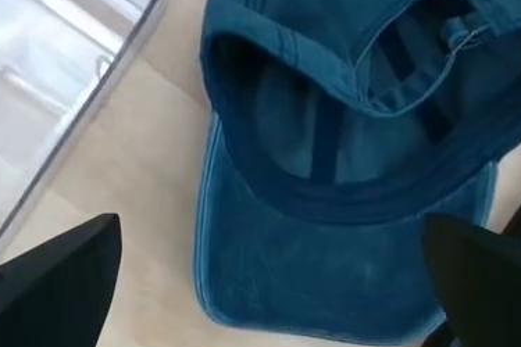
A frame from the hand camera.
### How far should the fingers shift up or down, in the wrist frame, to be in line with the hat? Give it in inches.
0.7 inches up

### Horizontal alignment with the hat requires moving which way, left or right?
right

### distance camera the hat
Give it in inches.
10.7 inches

